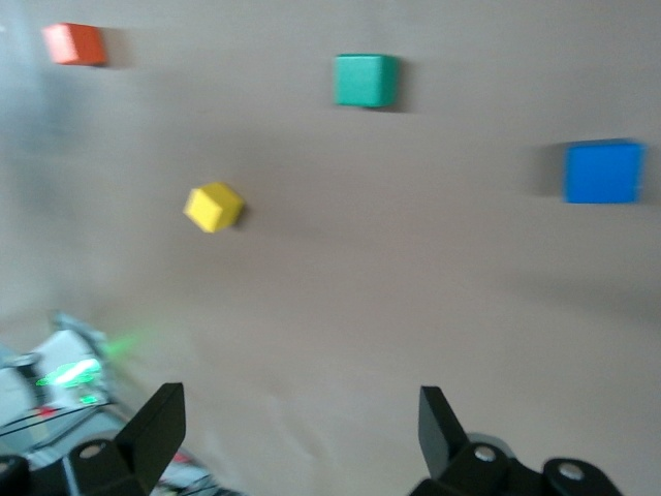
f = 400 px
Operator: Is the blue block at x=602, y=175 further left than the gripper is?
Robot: No
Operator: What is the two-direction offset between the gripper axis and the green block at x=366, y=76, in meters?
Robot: Right by 0.046 m, up by 0.202 m
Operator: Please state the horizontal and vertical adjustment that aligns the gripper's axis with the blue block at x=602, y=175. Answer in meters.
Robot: Right by 0.241 m, up by 0.102 m
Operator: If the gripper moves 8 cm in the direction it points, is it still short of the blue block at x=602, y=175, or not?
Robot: Yes
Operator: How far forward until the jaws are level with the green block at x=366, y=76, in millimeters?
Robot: Around 255 mm
